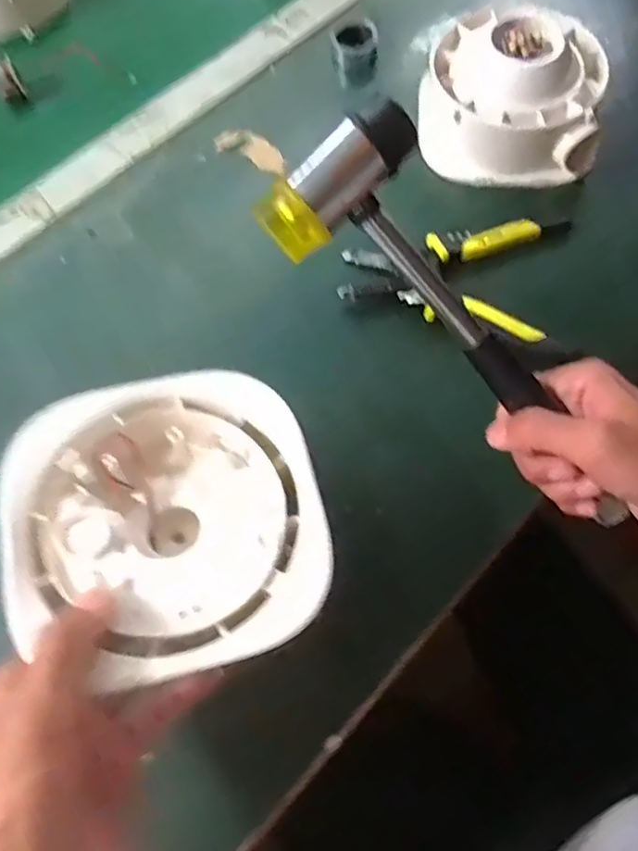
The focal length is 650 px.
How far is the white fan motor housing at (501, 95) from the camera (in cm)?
47.9
